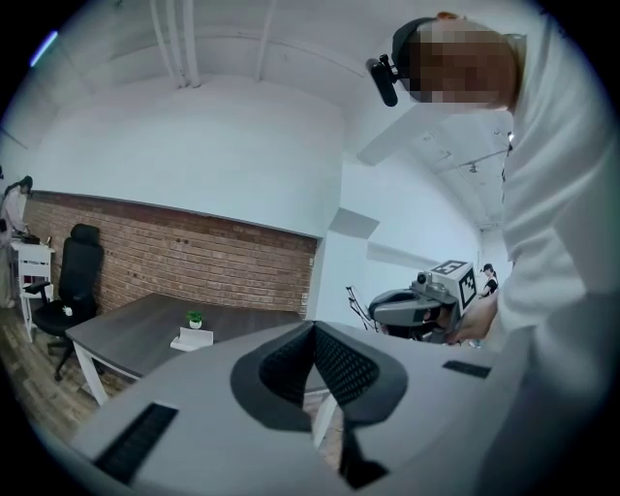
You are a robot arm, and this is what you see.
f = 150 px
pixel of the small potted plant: (195, 318)
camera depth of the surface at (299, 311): 123.6 centimeters
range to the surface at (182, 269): 93.5 centimeters
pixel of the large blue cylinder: not in frame
